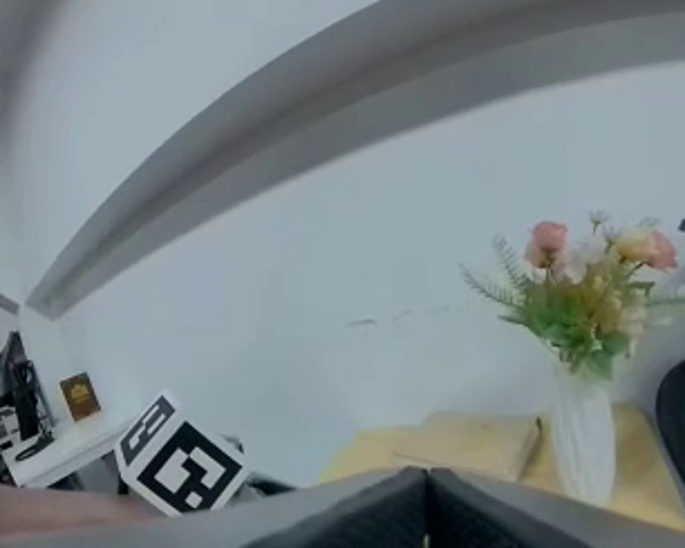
depth at the point at [448, 307] (mm): 620
the point at [135, 318] depth (mm): 1283
greater camera distance (the point at [419, 329], the point at [294, 365]): point at [294, 365]
the point at [325, 146] camera range (mm): 720
farther target (the point at [439, 524], the point at [531, 459]): point at [531, 459]
d(the point at [135, 318], the point at [439, 524]) (mm): 1466
